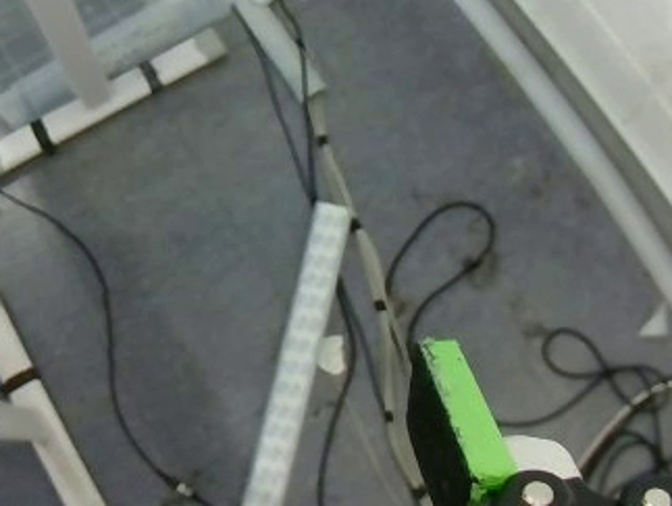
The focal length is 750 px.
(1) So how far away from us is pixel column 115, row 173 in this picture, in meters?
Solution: Around 1.287 m
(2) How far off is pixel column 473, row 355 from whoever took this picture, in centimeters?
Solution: Around 125.3 cm
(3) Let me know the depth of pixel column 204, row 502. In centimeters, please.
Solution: Around 116.9 cm
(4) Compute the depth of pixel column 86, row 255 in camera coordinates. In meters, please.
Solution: Around 1.251 m
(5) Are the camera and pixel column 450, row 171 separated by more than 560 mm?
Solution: Yes
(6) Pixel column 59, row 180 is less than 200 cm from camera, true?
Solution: Yes
